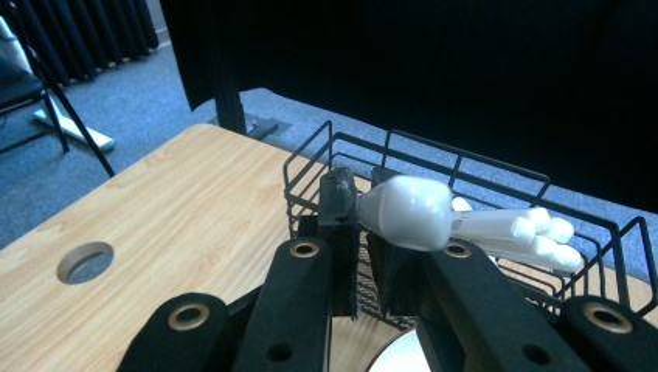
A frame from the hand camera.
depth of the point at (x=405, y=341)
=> 18.7 cm
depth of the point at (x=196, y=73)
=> 130.5 cm
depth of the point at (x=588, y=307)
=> 5.7 cm
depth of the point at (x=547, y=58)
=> 90.8 cm
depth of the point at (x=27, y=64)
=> 129.4 cm
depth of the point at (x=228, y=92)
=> 137.3 cm
